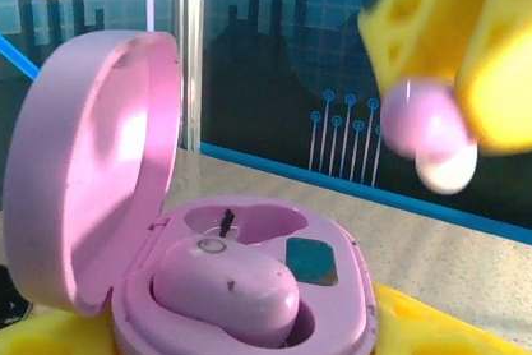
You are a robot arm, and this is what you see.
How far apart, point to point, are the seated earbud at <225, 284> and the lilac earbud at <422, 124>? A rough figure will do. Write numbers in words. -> two inches
